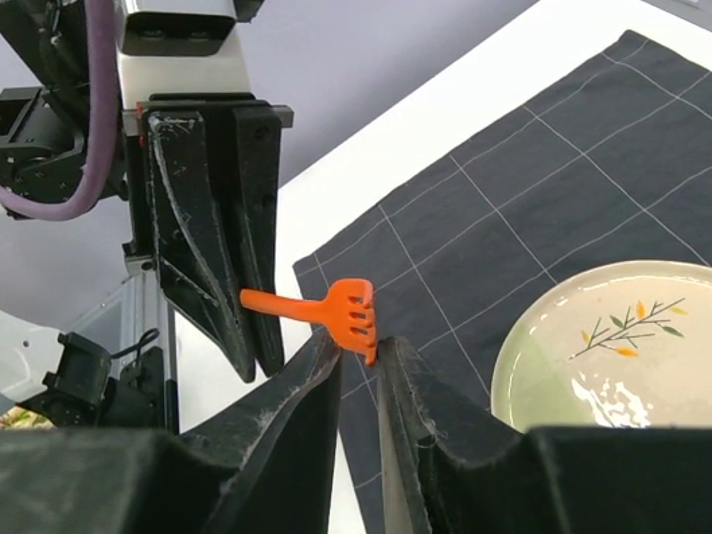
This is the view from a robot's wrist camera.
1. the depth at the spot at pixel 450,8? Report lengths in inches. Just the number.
28.2
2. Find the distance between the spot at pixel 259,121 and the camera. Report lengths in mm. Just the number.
243
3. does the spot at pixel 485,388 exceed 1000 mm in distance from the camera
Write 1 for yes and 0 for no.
0
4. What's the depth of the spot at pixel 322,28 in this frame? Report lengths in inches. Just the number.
27.2
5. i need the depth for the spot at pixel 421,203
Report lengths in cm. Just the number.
58.6
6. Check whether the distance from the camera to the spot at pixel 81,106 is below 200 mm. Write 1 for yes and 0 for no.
0
